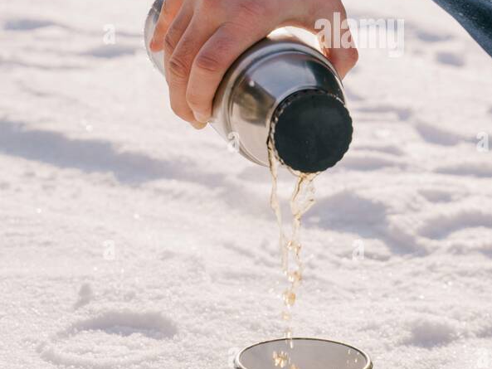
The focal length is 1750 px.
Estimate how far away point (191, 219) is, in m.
1.541
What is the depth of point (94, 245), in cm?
144.7
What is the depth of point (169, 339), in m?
1.292
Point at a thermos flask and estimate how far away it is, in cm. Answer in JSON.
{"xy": [278, 102], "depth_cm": 99.2}
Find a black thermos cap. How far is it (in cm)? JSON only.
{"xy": [312, 130], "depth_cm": 99.4}
